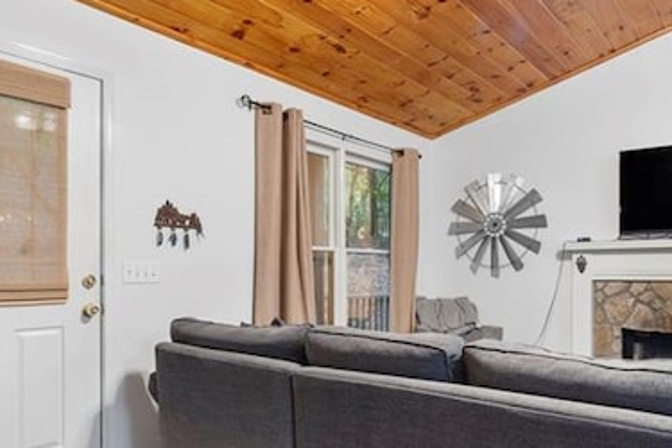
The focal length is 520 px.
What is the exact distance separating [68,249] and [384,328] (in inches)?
100

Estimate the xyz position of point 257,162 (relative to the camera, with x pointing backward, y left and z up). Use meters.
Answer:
(-3.24, 0.47, 0.36)

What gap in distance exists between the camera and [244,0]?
2.72 m

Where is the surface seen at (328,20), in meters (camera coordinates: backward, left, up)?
(-2.99, 0.03, 1.11)

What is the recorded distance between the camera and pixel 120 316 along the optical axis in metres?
2.53

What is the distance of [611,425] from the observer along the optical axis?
112cm

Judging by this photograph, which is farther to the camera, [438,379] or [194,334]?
[194,334]

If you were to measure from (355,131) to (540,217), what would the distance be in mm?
1639

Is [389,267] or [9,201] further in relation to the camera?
[389,267]

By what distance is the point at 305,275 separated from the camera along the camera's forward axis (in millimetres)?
3377

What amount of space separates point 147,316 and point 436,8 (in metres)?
2.28

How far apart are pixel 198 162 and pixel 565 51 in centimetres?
270

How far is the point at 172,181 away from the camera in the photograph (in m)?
2.80

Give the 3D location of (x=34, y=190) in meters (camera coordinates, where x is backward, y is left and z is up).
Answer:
(-2.28, 1.27, 0.13)

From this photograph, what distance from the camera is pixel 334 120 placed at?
3.92 m

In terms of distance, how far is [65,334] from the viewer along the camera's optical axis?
234cm

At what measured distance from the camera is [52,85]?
236cm

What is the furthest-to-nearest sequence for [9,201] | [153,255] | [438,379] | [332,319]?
[332,319], [153,255], [9,201], [438,379]

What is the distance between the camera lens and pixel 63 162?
7.82ft

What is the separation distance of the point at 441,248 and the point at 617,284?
4.91 ft

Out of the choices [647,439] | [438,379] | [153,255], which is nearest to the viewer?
[647,439]

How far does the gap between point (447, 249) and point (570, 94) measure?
1.61m

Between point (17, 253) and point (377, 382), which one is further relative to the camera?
point (17, 253)
